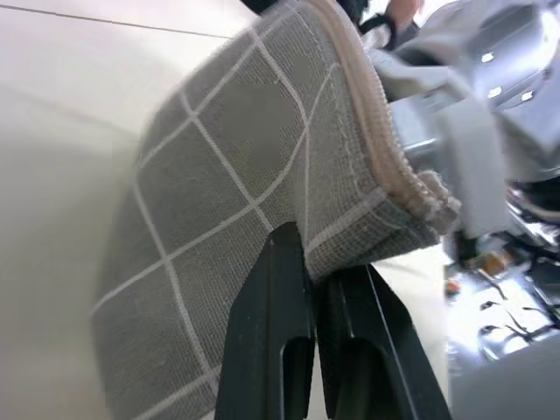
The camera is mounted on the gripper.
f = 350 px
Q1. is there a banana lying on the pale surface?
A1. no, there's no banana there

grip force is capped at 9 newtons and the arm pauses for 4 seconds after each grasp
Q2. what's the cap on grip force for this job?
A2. the grip force is capped at 9 newtons.

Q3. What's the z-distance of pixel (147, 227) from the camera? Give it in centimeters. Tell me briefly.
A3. It's about 13.5 cm away.

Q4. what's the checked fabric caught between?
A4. the black gripper fingers

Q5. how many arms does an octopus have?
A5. an octopus has eight arms.

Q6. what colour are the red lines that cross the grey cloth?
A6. white

